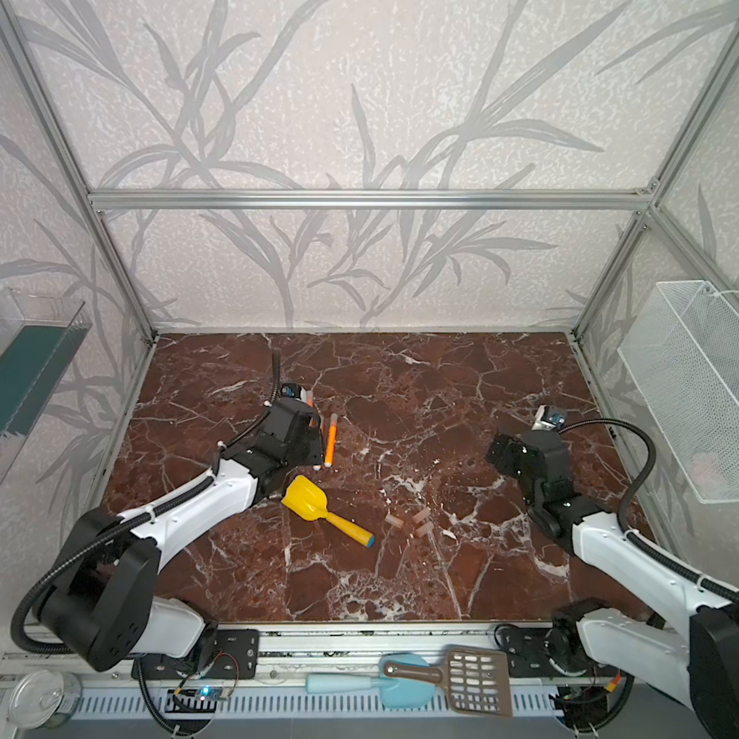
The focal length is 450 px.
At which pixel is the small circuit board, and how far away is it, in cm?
(204, 698), 71.4 cm
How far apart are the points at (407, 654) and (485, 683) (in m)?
0.128
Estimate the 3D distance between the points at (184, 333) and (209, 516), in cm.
80.1
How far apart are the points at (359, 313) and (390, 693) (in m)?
0.849
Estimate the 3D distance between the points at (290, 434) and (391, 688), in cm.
43.8
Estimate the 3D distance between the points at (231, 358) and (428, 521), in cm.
63.4
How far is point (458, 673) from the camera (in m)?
0.744
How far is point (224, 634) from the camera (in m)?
0.765
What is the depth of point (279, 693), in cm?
72.0
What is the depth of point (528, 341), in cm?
122.7
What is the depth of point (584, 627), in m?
0.634
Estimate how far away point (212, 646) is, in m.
0.680
